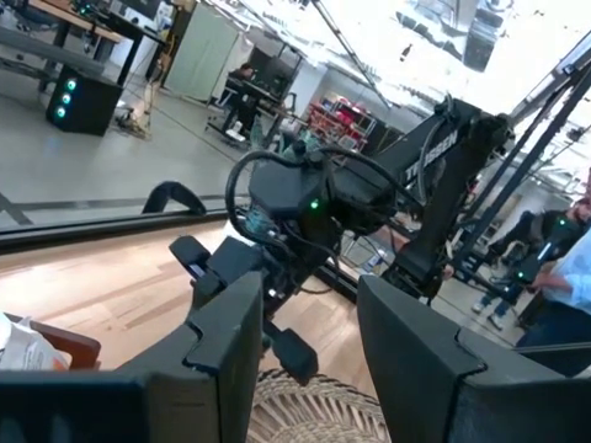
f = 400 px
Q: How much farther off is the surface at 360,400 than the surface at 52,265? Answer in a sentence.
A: The difference in camera distance, the surface at 360,400 minus the surface at 52,265, is 6.4 cm.
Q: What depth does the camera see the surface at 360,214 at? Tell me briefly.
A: The depth at the surface at 360,214 is 39.3 cm.
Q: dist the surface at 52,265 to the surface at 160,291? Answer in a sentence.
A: Measured in 3D, the distance from the surface at 52,265 to the surface at 160,291 is 11.9 cm.
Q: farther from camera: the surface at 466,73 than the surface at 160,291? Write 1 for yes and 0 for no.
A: 1
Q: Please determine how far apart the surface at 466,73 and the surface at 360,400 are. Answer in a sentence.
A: From the surface at 466,73 to the surface at 360,400 it is 469.7 cm.
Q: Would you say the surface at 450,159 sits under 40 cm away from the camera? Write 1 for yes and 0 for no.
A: 0
